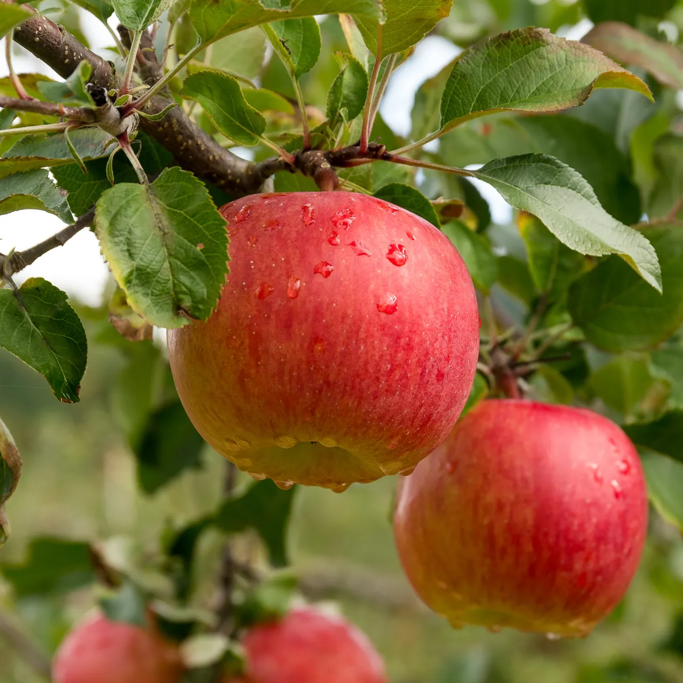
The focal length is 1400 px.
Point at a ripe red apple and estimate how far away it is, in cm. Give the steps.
Position in the image: (329, 341)
Endpoints: (233, 461), (429, 224)
Span in pixels = sqrt((429 - 233)**2 + (461 - 224)**2) = 308 px
Actual span ~ 8.1 cm
Distance from the camera = focal length * actual span / span in pixels = 1400 * 8.1 / 308 = 36.8 cm
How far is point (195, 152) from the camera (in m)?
0.397
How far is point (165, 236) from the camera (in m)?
0.354
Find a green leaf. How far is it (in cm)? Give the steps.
Position in the image: (526, 75)
Endpoints: (445, 86), (637, 77)
Span in pixels = sqrt((637 - 445)**2 + (86 - 77)**2) = 192 px
Actual span ~ 5.2 cm
Distance from the camera = focal length * actual span / span in pixels = 1400 * 5.2 / 192 = 37.9 cm
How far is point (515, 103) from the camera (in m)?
0.382
